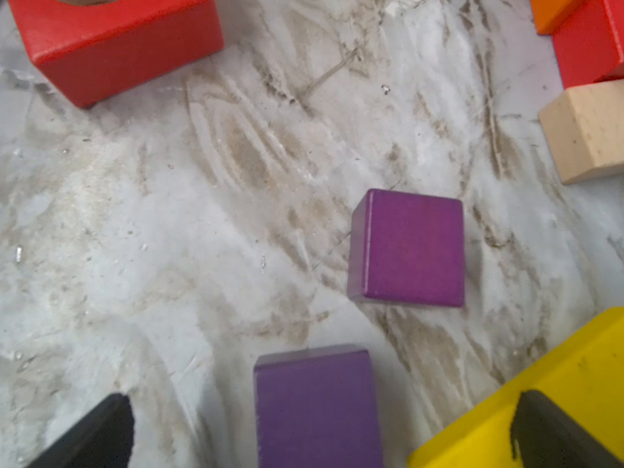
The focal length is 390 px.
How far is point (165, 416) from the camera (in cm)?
11.9
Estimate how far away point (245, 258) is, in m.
0.133
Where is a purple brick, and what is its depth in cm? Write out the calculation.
Location: (319, 450)
Edges: (256, 432), (378, 419)
Span in the image = sqrt((378 - 256)^2 + (432 - 419)^2) = 123 px
Actual span ≈ 3.0 cm
Depth = focal length * actual span / span in the image = 390 * 3.0 / 123 = 9.5 cm
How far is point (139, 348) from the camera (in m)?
0.123
